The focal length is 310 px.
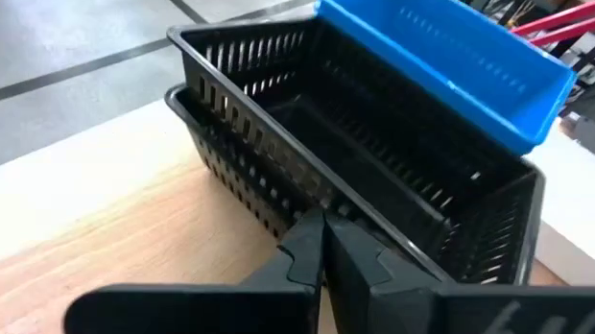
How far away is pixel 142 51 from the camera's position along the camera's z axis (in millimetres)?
1681

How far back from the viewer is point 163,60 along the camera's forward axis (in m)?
1.68

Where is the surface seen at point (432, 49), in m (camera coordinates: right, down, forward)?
(0.115, -0.100, 0.263)

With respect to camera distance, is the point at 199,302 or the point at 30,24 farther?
the point at 30,24

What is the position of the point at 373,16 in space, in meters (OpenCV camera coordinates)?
(0.065, -0.128, 0.265)

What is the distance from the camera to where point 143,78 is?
62.04 inches

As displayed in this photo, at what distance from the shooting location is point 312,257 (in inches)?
2.70

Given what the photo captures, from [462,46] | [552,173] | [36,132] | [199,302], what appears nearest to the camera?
[199,302]

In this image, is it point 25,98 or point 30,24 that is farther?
point 30,24

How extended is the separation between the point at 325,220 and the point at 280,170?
81mm

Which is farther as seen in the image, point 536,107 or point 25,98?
point 25,98

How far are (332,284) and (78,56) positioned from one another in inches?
76.41

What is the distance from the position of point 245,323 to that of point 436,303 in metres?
0.02

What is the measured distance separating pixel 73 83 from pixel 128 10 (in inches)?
26.55

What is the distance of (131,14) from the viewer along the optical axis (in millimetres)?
1837

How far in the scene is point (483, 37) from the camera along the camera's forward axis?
0.23 metres

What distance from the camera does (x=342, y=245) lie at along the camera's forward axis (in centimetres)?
7.6

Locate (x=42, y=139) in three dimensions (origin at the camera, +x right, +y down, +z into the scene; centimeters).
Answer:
(-104.5, -11.2, 126.6)

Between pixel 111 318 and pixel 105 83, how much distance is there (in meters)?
1.78

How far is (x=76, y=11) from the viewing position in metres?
1.75

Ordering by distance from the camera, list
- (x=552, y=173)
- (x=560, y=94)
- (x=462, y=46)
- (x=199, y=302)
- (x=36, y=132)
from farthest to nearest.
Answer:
(x=36, y=132), (x=552, y=173), (x=462, y=46), (x=560, y=94), (x=199, y=302)

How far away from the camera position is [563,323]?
0.04 m
